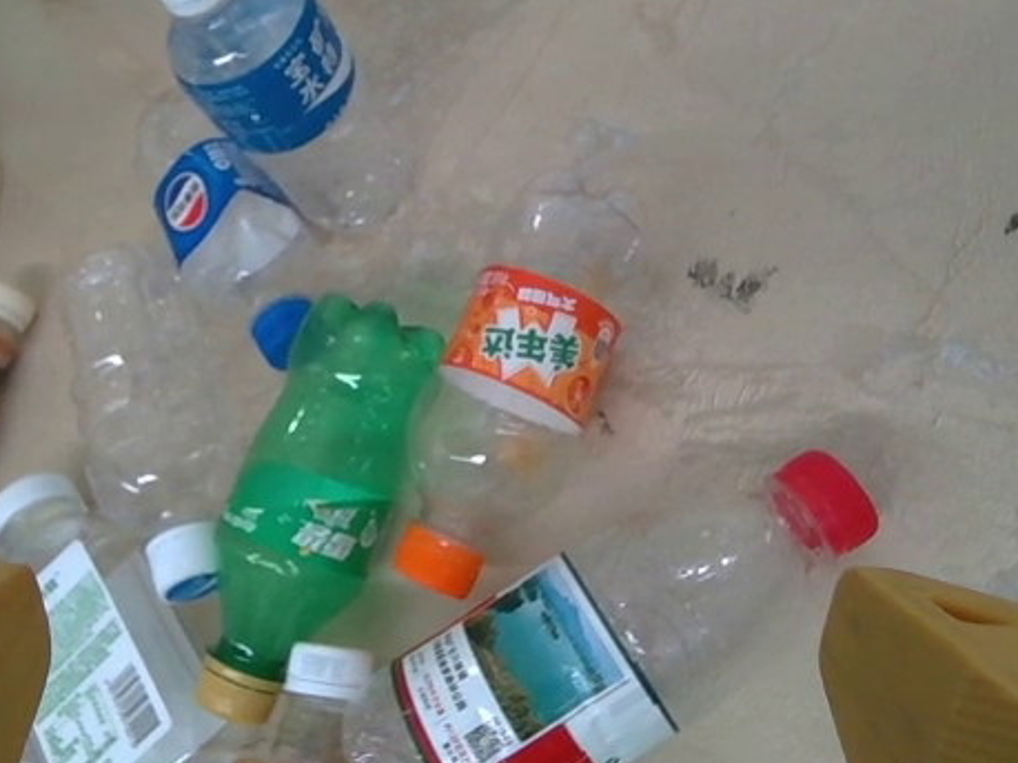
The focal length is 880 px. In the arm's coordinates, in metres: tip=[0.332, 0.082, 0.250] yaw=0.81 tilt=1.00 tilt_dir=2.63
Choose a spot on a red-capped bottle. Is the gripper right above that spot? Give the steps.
Red-capped bottle: at (655, 619)
Spot straight below the gripper: (698, 703)
Offset right in the image ≈ -0.004 m
Offset up in the image ≈ 0.021 m
Image right, in the arm's axes = (cos(yaw), sin(yaw)) = (cos(0.81), sin(0.81)) = (0.689, 0.724)
Image up, in the arm's axes = (-sin(yaw), cos(yaw)) = (-0.724, 0.689)
Move = offset right * image right + offset up * image up = -0.004 * (0.689, 0.724) + 0.021 * (-0.724, 0.689) = (-0.018, 0.012) m
New position = tip + move = (0.332, 0.082) + (-0.018, 0.012) = (0.314, 0.094) m
Distance to move = sqrt((-0.018)^2 + 0.012^2) = 0.022 m
Lined up (within 0.02 m)? 0.022 >= 0.02, so no
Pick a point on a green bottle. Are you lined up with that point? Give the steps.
Green bottle: at (311, 497)
Spot straight below the gripper: (698, 703)
Offset right in the image ≈ -0.120 m
Offset up in the image ≈ 0.067 m
Image right, in the arm's axes = (cos(yaw), sin(yaw)) = (cos(0.81), sin(0.81)) = (0.689, 0.724)
Image up, in the arm's axes = (-sin(yaw), cos(yaw)) = (-0.724, 0.689)
Move = offset right * image right + offset up * image up = -0.120 * (0.689, 0.724) + 0.067 * (-0.724, 0.689) = (-0.131, -0.041) m
New position = tip + move = (0.332, 0.082) + (-0.131, -0.041) = (0.201, 0.041) m
Distance to move = sqrt((-0.131)^2 + (-0.041)^2) = 0.137 m
Lined up (within 0.02 m)? 0.137 >= 0.02, so no
